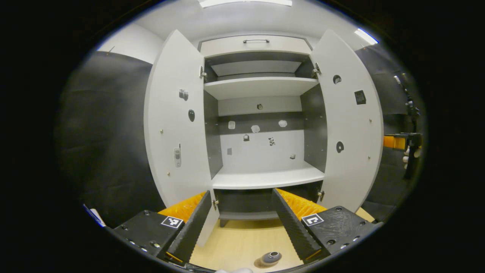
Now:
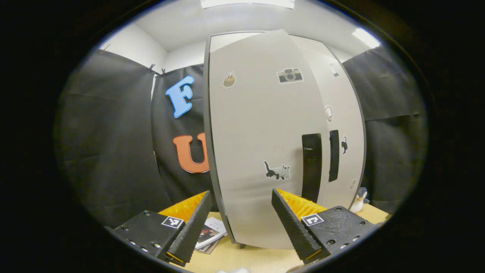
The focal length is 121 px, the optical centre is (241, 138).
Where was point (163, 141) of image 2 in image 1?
hidden
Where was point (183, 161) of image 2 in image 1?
hidden
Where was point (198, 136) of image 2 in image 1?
hidden
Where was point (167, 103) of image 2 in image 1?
hidden
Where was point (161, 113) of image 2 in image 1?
hidden
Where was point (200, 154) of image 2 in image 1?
hidden
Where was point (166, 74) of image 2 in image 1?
hidden
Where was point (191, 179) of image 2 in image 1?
hidden
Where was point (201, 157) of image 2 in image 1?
hidden
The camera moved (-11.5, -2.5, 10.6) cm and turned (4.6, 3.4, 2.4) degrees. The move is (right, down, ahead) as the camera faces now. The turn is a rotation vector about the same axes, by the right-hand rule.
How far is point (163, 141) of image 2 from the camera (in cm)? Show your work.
Same point in image 1: hidden, so can't triangulate
Depth by eye ≈ 83.0 cm
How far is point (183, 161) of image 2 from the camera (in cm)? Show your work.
Same point in image 1: hidden, so can't triangulate
Depth by eye ≈ 85.9 cm
